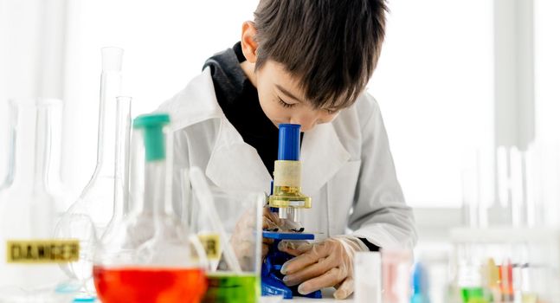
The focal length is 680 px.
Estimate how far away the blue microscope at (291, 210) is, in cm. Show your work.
Endpoints: (292, 123), (291, 298)
Real size ≈ 28.4 cm
Size in pixels = √((292 - 291)² + (298 - 123)²) = 175 px
Depth = focal length · real size / size in pixels = 680 · 28.4 / 175 = 110.4 cm
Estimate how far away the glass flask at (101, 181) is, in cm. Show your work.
Endpoints: (122, 51), (66, 274)
Real size ≈ 34.9 cm
Size in pixels = √((122 - 66)² + (274 - 51)²) = 230 px
Depth = focal length · real size / size in pixels = 680 · 34.9 / 230 = 103.2 cm
